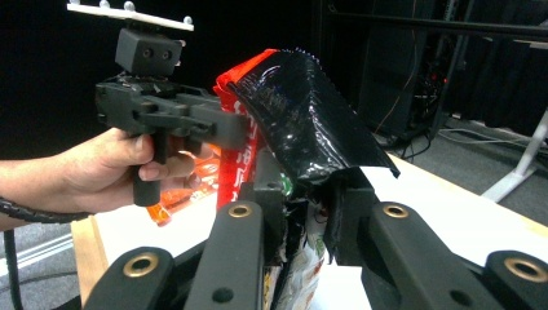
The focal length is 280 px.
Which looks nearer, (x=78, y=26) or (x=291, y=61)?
(x=291, y=61)

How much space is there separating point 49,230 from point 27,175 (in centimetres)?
133.9

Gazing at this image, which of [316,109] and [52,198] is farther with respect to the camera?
[52,198]

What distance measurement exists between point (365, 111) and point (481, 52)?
35.99 inches

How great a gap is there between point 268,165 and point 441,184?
1.666ft

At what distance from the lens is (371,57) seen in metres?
1.457

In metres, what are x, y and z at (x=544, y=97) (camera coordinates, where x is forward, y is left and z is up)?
(1.638, -1.589, 0.334)

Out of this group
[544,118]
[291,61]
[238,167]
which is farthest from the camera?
[544,118]

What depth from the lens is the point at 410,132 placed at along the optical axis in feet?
5.700

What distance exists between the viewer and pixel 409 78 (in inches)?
57.94

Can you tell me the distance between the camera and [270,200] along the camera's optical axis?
0.075 m

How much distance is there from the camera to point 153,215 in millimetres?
433

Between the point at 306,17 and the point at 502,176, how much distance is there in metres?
1.373

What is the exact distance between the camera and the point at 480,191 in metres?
1.424

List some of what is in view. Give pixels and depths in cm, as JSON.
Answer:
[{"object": "pouch", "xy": [304, 116], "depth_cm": 9.1}]

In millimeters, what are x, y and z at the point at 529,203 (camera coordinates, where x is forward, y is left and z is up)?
(1341, -1229, -236)

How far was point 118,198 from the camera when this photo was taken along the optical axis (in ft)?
0.877

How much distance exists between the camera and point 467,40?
52.21 inches
